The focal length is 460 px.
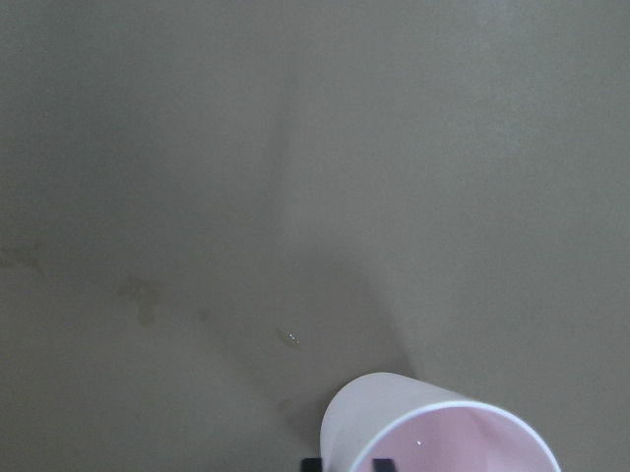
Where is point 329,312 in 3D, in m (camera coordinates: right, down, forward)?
(0.007, 0.037, 0.227)

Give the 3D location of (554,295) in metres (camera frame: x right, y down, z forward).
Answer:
(0.130, 0.031, 0.248)

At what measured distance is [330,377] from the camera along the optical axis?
226 millimetres

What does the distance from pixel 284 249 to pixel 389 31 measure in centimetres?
12.5

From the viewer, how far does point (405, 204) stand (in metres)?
0.235

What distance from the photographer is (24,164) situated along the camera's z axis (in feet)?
0.675

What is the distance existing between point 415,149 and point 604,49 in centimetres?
12.9

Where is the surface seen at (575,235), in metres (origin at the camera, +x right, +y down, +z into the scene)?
(0.143, -0.002, 0.251)

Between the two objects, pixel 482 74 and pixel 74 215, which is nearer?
pixel 74 215

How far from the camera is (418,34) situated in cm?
23.9

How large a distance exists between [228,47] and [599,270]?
0.756 ft

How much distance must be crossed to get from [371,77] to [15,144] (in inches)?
6.73

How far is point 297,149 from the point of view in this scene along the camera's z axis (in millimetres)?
227

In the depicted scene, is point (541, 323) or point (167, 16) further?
point (541, 323)

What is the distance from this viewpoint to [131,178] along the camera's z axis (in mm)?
214

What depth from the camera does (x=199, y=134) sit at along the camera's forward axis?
0.219 metres

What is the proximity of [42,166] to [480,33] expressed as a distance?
229 mm

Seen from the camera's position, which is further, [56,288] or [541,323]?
[541,323]

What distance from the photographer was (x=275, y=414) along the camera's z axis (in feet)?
0.727

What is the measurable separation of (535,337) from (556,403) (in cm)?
3.8

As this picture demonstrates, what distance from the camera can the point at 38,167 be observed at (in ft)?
0.679
